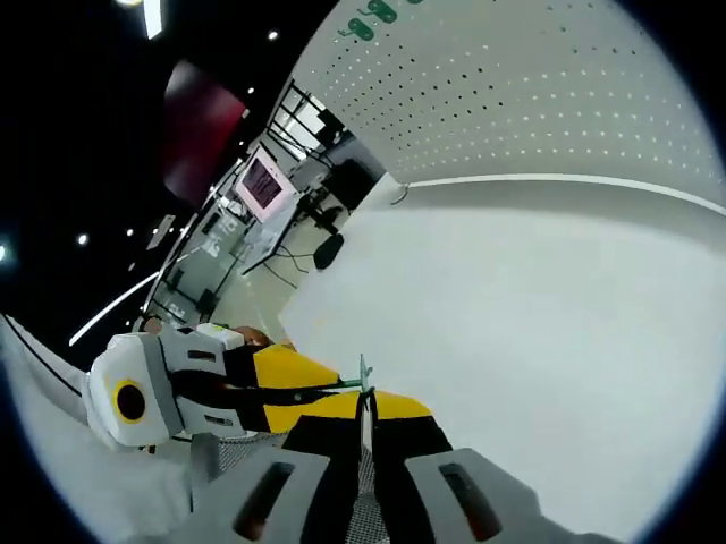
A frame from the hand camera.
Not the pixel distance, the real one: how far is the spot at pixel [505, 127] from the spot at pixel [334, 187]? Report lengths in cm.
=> 264.5 centimeters
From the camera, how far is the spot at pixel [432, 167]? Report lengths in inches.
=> 16.0 inches
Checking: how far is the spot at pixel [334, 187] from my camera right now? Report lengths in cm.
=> 265.5 centimeters
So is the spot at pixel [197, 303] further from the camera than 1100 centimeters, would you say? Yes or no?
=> no
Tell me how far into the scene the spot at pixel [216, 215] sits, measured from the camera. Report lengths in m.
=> 4.622 meters
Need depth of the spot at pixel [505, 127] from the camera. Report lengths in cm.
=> 23.2 centimeters
